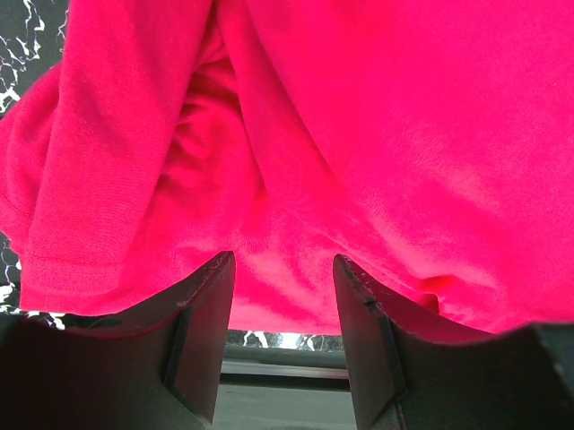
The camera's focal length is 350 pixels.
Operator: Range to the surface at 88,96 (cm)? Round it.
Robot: About 12 cm.
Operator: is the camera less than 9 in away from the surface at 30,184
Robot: yes
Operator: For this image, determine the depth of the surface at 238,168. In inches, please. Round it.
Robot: 7 in, roughly.
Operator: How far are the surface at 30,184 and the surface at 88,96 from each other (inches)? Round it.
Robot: About 2 in apart.
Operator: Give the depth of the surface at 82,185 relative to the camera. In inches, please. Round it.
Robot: I'd estimate 6 in.
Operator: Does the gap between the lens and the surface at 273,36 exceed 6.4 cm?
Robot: yes
